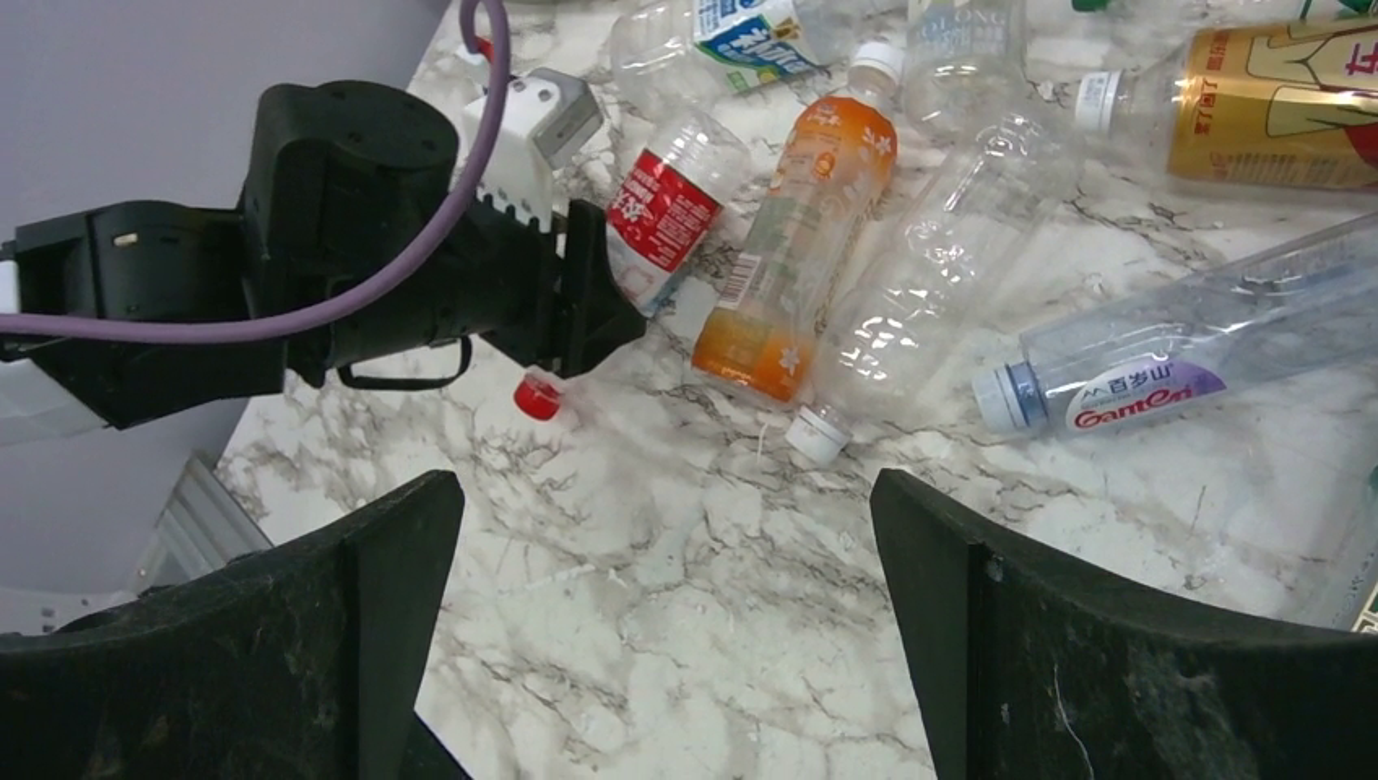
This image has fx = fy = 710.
### I'm about to grab the red label at (662, 212). How wide is it? Use inches.
Roughly 2.2 in.

### Give the depth of the red label at (662, 212) relative to the camera. Use inches.
Looks like 16.5 in.

